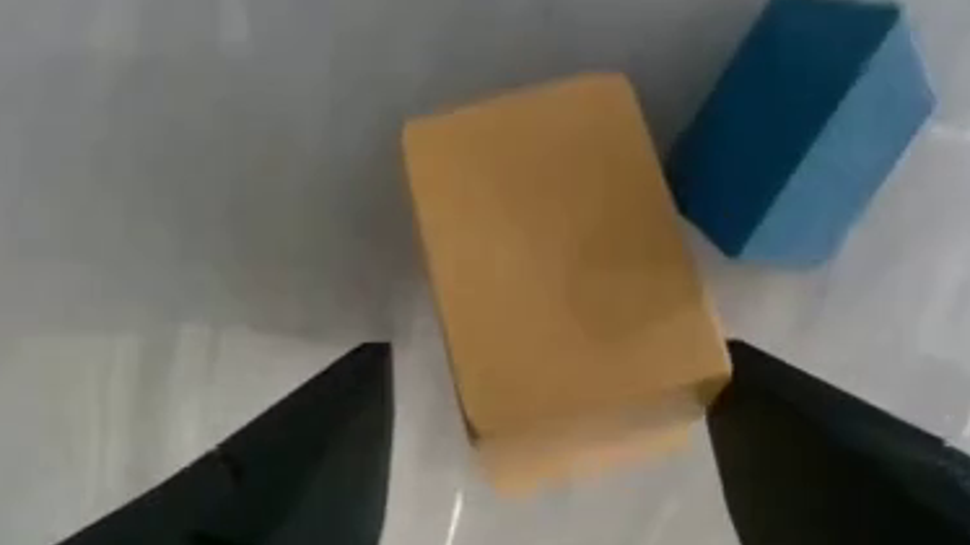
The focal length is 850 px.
<question>Suppose a detector swapped the horizontal pixel positions of the orange block at 558,276 and the blue block at 802,125, with x growing rightward. Would the x-value it gives the orange block at 558,276 be too small or too large?</question>
<answer>Too large</answer>
<question>If the orange block at 558,276 stays put and the blue block at 802,125 is nudged so they touch, which way is the blue block at 802,125 nudged, left or right, as the camera sees it?</question>
<answer>Left</answer>
